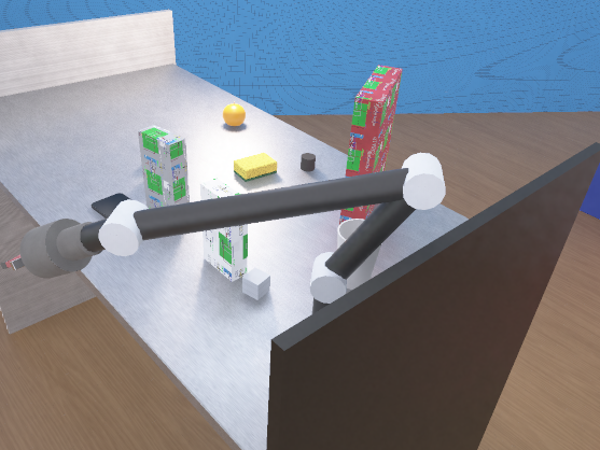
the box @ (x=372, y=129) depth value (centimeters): 104.6
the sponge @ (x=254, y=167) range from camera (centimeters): 132.3
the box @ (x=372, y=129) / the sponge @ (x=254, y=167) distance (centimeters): 37.3
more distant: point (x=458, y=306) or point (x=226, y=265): point (x=226, y=265)
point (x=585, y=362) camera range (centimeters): 208.8
